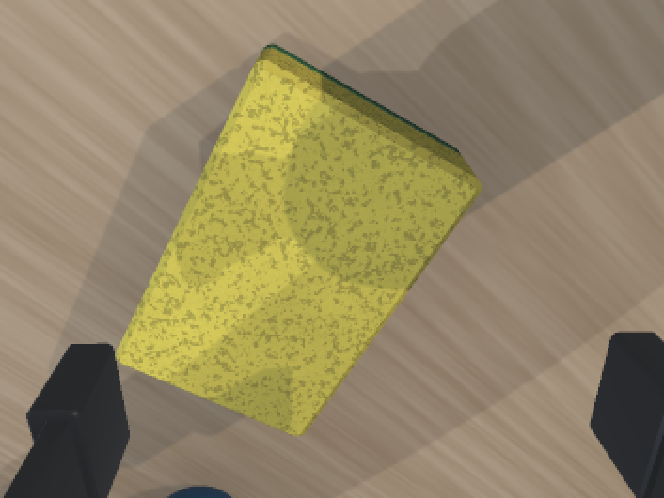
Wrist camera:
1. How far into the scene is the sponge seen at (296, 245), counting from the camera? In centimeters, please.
About 16.0 cm
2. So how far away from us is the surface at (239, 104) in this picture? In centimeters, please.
About 14.5 cm
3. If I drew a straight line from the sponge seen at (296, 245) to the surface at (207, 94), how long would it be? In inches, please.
About 2.0 in
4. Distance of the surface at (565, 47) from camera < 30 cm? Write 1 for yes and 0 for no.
1
